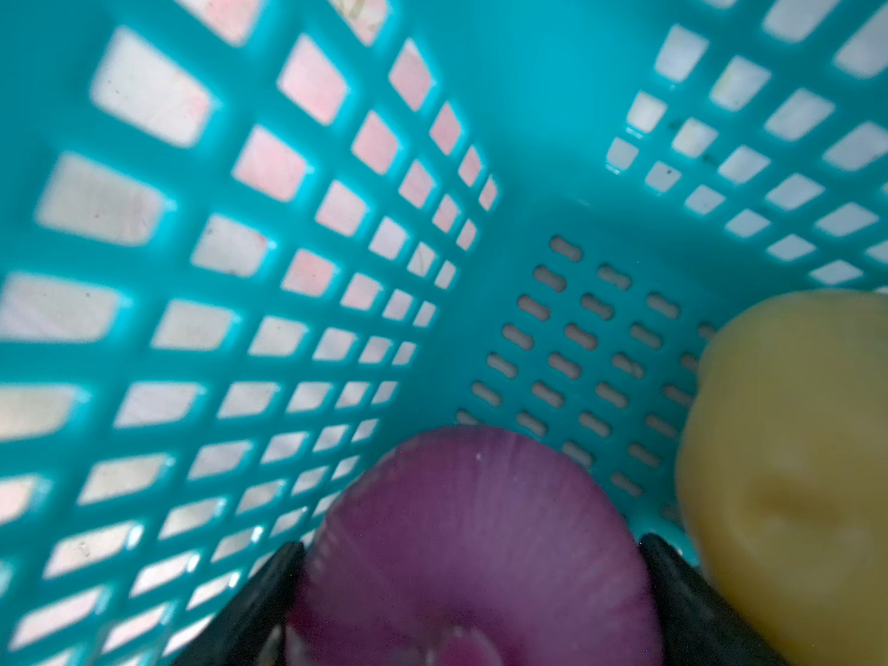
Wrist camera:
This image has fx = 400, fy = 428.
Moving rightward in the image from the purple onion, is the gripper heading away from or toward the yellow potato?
toward
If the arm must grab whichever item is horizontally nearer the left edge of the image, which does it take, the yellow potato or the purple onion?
the purple onion
